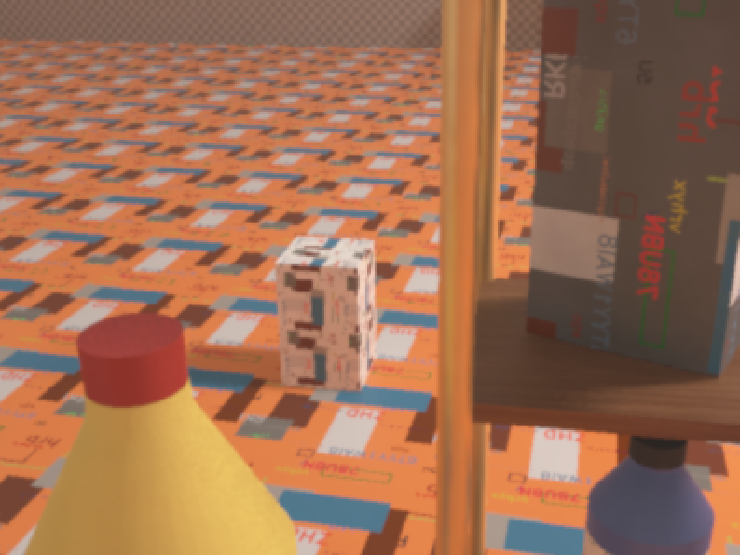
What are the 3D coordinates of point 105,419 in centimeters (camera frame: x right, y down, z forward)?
(-7.5, 4.1, 25.8)

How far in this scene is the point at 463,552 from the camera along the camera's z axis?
0.431 m

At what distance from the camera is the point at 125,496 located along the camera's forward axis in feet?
0.842

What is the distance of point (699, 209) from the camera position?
40.2 cm

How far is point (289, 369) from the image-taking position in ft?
2.845

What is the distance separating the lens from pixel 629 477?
48.4 cm

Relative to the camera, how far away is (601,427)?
1.308 ft

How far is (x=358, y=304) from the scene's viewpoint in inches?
32.62

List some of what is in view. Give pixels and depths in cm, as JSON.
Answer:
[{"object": "box", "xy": [327, 311], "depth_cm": 83.6}]

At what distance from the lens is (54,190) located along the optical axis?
59.36 inches
